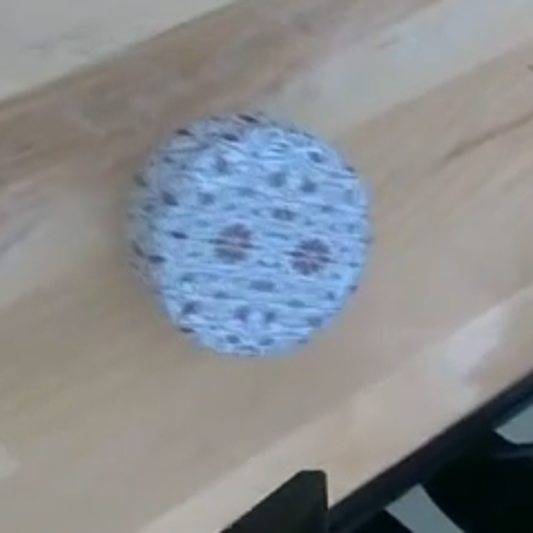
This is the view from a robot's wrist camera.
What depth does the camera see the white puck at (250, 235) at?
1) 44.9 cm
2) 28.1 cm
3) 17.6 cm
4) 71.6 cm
3) 17.6 cm
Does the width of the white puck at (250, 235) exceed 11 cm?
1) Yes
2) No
2) No
